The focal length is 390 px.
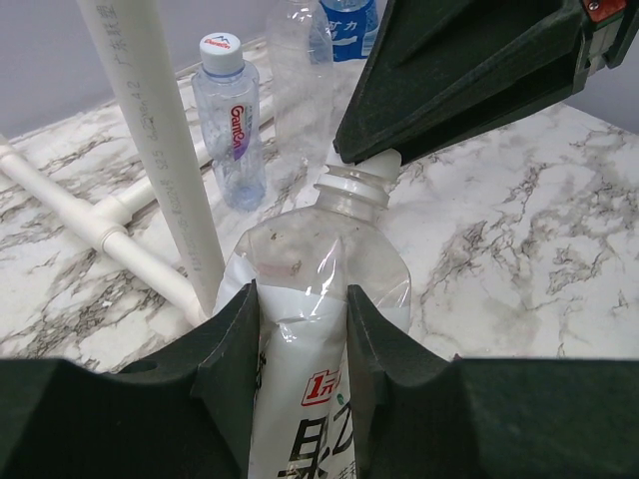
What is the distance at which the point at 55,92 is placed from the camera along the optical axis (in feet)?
1.712

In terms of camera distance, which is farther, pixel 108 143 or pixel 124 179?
pixel 108 143

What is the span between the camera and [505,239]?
0.418 m

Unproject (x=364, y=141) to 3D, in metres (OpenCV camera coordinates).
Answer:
(0.015, -0.037, 0.140)

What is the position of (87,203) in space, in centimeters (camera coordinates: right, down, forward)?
(-24.3, -4.3, 40.1)

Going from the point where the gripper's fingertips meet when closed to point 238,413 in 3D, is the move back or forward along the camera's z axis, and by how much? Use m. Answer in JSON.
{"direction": "back", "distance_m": 0.048}

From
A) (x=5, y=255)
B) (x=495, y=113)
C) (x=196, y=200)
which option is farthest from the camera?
(x=5, y=255)

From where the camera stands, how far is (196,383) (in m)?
0.069

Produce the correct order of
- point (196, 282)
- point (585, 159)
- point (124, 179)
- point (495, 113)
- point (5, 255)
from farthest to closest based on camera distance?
point (585, 159)
point (124, 179)
point (5, 255)
point (196, 282)
point (495, 113)

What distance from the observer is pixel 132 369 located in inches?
2.84

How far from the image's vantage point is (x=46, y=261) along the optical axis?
0.389 m

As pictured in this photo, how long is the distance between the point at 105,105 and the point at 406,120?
57.0 centimetres

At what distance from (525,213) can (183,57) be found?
21.86 inches

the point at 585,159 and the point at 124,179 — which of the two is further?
the point at 585,159

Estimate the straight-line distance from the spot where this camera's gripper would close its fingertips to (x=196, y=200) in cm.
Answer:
9.1

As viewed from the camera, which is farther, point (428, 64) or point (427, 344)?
point (427, 344)

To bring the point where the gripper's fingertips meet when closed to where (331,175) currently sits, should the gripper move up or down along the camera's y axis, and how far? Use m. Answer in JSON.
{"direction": "up", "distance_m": 0.046}

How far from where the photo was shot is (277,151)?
0.500 meters

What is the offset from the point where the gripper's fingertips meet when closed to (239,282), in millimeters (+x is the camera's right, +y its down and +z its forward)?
(-26, -4, 2)

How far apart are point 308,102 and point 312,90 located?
0.016m

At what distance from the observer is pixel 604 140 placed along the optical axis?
52.8 cm

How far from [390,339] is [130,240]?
1.140 feet

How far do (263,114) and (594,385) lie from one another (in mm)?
522

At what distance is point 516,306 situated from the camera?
0.368 m

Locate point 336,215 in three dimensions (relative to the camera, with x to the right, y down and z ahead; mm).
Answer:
(5, -11, 149)

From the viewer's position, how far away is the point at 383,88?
5.38 inches

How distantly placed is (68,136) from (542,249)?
59.7cm
